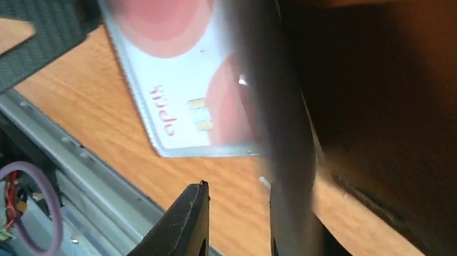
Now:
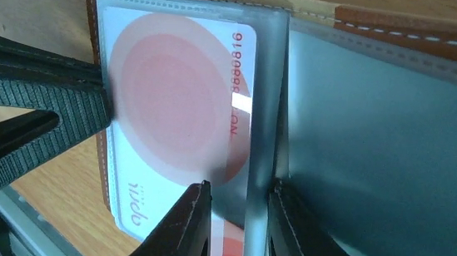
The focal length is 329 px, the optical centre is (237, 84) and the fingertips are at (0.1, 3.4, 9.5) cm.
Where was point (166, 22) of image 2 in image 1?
out of view
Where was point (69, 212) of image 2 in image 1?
[106, 130]
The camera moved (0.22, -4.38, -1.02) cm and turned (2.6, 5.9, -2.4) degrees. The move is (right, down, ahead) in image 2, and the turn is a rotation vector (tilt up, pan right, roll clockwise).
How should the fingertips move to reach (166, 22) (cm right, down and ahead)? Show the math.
Match in image 1: out of view, so can't triangulate
Depth by eye ≈ 9.1 cm
Right of the camera = (x − centre x) × depth ÷ focal length = (166 − 237) × 9.1 ÷ 329 = -2.0 cm
Down from the camera = (y − centre y) × depth ÷ focal length = (22 − 84) × 9.1 ÷ 329 = -1.7 cm
Offset = (right, down, depth) − fingertips = (-2.0, -1.7, 9.1) − (0.1, 3.4, 9.5) = (-2.1, -5.1, -0.4) cm
Is that point where the fingertips would close? no
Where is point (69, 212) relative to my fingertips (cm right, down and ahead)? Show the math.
Match in image 1: (106, 130)
Lens distortion: small
With the camera's turn undone = (106, 130) rotated by (-2.6, -5.9, 2.4) degrees = (61, 141)
Shift in y = 141 − 212 = -71 px
Pixels from centre = 141 − 84 = 57 px
Depth = (focal length × move down − pixels from centre × move ahead) ÷ shift = (329 × (-4.38) − 57 × (-1.02)) ÷ (-71) = (-1441.02 − (-58.14)) ÷ (-71) = -1382.88 ÷ (-71) = 19.5 cm
Right of the camera = (x − centre x) × depth ÷ focal length = (69 − 237) × 19.5 ÷ 329 = -10.0 cm
Down from the camera = (y − centre y) × depth ÷ focal length = (212 − 84) × 19.5 ÷ 329 = 7.6 cm
Offset = (right, down, depth) − fingertips = (-10.0, 7.6, 19.5) − (0.1, 3.4, 9.5) = (-10.1, 4.2, 10.0) cm
Is that point where the fingertips would close? no
